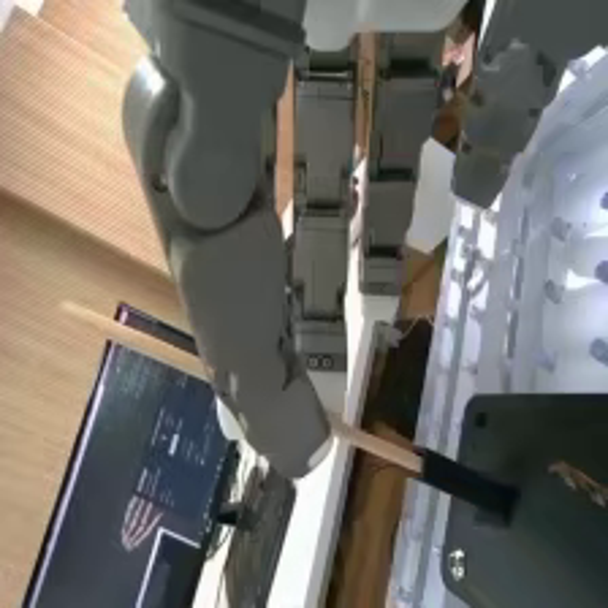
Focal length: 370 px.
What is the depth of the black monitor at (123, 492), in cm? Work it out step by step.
True size ≈ 32.5 cm
Opposite edges: (65, 473), (215, 522)
Size in pixels = sqrt((215 - 65)^2 + (522 - 473)^2) = 158 px
Depth = focal length * true size / size in pixels = 370 * 32.5 / 158 = 76.1 cm
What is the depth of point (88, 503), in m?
0.777
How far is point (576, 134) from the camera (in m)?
0.196
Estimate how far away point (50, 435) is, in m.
2.199
